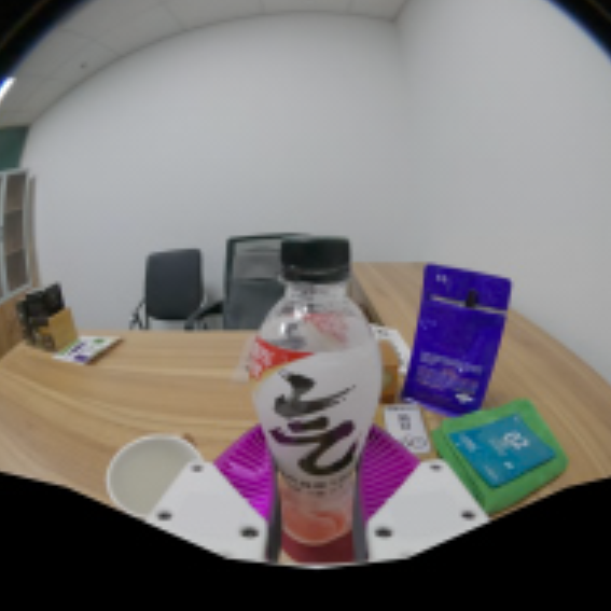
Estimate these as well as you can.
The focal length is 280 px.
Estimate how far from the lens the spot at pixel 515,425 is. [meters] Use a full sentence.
The camera sees the spot at pixel 515,425 at a depth of 0.248 meters.
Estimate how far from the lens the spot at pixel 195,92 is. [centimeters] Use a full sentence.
The camera sees the spot at pixel 195,92 at a depth of 130.5 centimeters.
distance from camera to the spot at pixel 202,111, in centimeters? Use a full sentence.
The range from the camera to the spot at pixel 202,111 is 135.9 centimeters.
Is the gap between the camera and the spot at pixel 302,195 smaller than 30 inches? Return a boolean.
False
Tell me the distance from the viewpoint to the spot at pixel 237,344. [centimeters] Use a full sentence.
The estimated depth of the spot at pixel 237,344 from the camera is 56.7 centimeters.
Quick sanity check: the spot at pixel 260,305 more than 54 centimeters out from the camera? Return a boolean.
True
